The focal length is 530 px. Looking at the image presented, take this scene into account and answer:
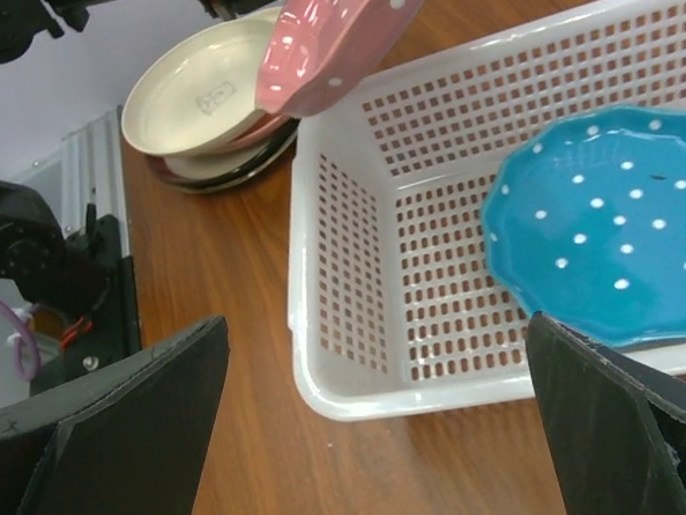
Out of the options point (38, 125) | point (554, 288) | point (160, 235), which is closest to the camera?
point (554, 288)

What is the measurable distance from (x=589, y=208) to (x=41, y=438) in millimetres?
395

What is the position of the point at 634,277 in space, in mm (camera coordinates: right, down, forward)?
(201, 14, 352)

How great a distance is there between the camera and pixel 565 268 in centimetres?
37.6

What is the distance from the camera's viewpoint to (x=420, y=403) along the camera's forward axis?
0.281 m

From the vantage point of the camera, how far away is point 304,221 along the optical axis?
0.375 m

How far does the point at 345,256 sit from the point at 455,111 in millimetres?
149

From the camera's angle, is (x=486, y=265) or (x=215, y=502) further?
(x=215, y=502)

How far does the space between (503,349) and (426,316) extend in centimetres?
6.6

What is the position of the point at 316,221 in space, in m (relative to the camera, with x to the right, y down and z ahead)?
(-0.018, -0.026, 0.383)

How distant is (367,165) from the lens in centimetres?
46.2

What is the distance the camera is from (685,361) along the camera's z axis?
238 millimetres

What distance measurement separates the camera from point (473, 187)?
457mm

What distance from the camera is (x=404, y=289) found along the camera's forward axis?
17.06 inches

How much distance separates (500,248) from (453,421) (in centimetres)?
13.2

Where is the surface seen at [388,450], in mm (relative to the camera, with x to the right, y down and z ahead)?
(33, 140, 382)

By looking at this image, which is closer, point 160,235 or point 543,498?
point 543,498

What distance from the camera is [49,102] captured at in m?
0.711

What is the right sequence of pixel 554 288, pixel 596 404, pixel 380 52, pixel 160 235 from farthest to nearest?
pixel 160 235 → pixel 554 288 → pixel 380 52 → pixel 596 404

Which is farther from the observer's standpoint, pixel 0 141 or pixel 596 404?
pixel 0 141

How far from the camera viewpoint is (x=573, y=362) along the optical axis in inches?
4.32

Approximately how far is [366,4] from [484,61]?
19.0 cm

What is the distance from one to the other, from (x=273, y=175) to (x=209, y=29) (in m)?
0.192
